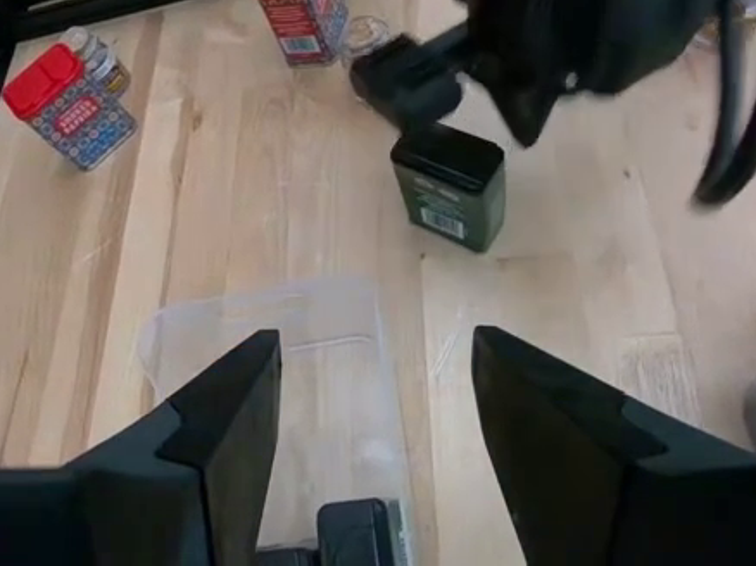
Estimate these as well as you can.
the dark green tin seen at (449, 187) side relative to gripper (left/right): right
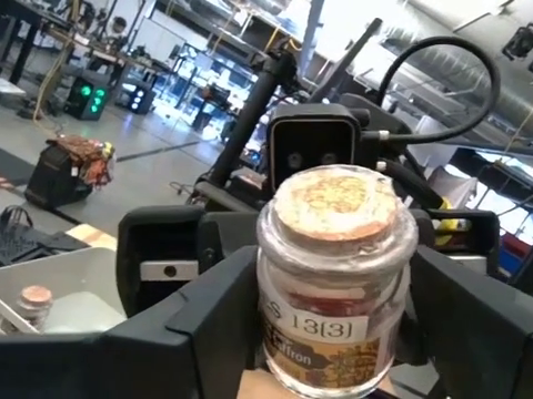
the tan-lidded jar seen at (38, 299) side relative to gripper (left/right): left
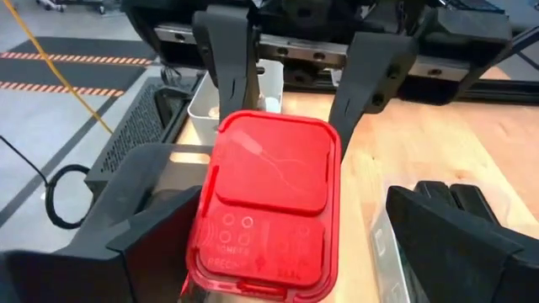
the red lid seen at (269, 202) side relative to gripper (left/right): left
